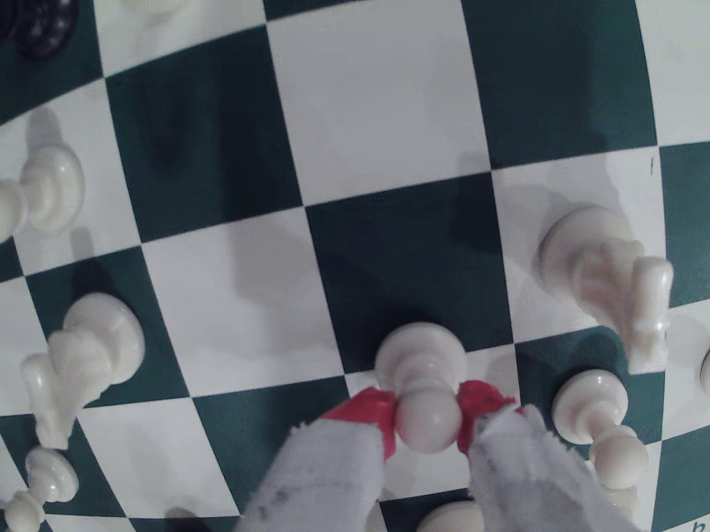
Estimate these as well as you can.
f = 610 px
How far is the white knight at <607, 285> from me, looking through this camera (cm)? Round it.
Approximately 10 centimetres.
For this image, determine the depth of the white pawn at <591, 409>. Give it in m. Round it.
Estimated at 0.12 metres.
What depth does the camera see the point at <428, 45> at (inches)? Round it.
It's 4 inches away.
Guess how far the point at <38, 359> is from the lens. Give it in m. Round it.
Roughly 0.10 metres.
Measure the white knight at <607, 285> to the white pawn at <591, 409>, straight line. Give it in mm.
Just about 36 millimetres.
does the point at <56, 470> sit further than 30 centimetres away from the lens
no
